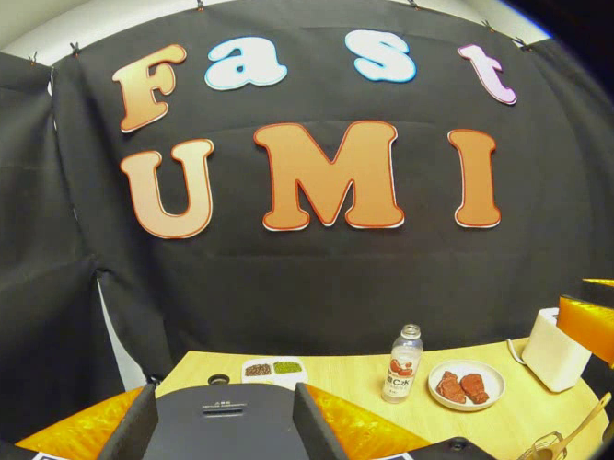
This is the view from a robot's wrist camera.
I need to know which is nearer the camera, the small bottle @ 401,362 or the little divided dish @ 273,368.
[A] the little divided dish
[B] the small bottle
[B]
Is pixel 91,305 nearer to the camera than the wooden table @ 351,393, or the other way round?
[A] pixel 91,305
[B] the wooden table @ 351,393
[B]
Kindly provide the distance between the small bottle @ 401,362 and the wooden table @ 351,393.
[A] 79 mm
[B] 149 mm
[B]
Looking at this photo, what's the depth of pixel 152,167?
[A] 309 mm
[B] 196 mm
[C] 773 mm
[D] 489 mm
[C]
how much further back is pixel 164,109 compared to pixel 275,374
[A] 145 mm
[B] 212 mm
[A]
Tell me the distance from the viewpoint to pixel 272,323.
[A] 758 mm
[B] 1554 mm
[A]
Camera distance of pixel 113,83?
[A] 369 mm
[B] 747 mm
[B]
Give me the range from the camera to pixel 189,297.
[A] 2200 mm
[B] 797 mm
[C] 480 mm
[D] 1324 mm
[B]
